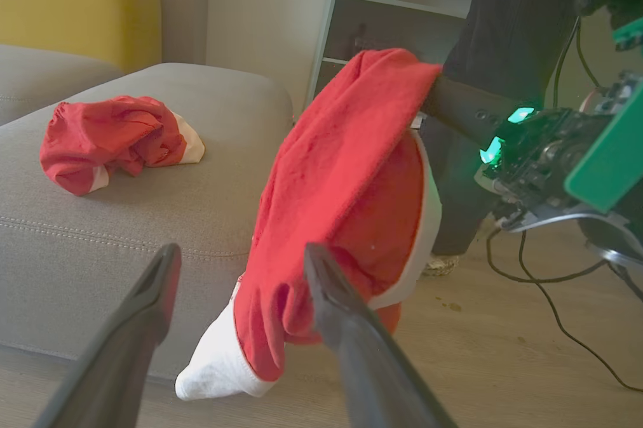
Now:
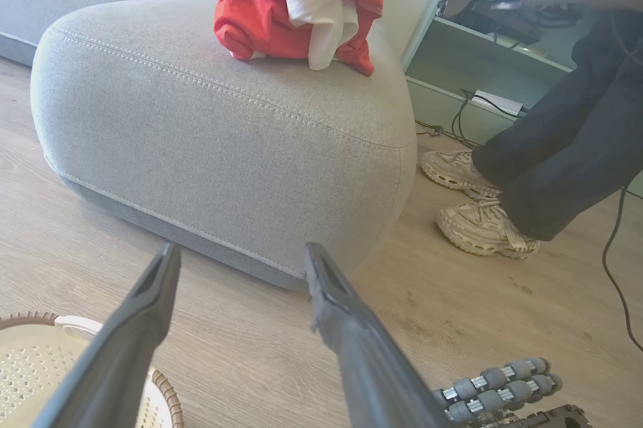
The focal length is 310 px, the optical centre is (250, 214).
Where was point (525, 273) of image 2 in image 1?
[453, 287]
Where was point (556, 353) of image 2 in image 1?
[493, 370]
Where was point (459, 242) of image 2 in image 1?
hidden
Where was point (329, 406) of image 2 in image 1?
out of view
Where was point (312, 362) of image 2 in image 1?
out of view
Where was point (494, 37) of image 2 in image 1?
hidden
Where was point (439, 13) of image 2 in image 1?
[330, 51]
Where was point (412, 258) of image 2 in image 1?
hidden
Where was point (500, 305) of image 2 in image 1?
[431, 332]
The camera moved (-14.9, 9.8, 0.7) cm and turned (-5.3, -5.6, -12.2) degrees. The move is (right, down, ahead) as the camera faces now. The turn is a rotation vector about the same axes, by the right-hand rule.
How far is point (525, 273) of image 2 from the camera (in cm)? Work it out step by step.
In image 1: (453, 287)
Lens distortion: too large to triangulate
Depth ≈ 84.1 cm
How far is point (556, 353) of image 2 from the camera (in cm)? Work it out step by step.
In image 1: (493, 370)
Lens distortion: too large to triangulate
Depth ≈ 64.8 cm
